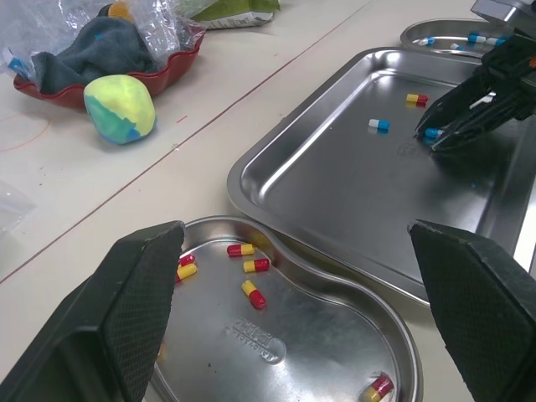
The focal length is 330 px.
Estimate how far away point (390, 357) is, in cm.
17.4
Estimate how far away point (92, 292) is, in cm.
6.2
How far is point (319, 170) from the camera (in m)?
0.291
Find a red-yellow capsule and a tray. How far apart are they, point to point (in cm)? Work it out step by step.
Red-yellow capsule: pixel (254, 295), depth ≈ 20.9 cm
Tray: pixel (324, 332), depth ≈ 19.0 cm
Offset across the image ≈ 4.5 cm
Depth offset = 20.9 - 19.0 = 1.9 cm
Straight-line distance = √(offset across the image² + depth offset²) = √(4.5² + 1.9²) = 4.9 cm
